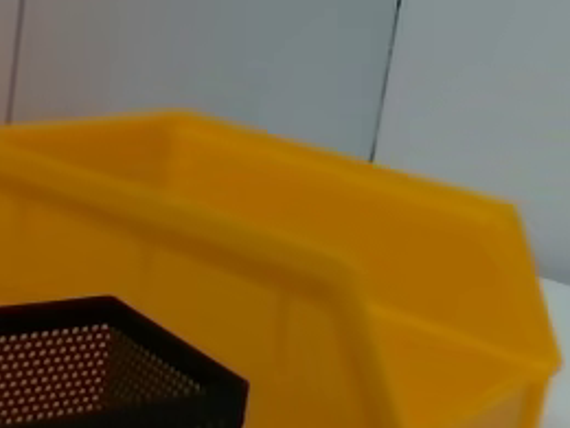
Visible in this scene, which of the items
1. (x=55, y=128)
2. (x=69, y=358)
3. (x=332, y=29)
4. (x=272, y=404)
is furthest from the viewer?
(x=332, y=29)

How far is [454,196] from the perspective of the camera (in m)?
0.562

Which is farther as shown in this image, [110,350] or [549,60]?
[549,60]

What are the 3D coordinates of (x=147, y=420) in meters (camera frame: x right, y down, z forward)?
(-0.033, 0.050, 0.333)

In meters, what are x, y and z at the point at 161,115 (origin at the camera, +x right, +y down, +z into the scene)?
(-0.057, -0.046, 0.626)

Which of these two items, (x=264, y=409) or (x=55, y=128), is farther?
(x=55, y=128)

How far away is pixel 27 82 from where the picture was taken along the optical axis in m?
0.611

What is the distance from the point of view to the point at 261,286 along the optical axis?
46.6cm

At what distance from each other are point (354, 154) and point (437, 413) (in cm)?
39.7

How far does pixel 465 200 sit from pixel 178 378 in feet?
0.713

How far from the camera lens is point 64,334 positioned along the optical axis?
397 millimetres

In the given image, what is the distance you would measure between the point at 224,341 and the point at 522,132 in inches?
19.31

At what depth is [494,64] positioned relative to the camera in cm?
92.2

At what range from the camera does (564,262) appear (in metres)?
0.927

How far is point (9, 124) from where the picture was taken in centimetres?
60.8

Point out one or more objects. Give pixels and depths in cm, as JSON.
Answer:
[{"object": "yellow bin", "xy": [279, 325], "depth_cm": 46.5}]

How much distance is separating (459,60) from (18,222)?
0.476 metres

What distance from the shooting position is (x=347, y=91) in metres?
0.901
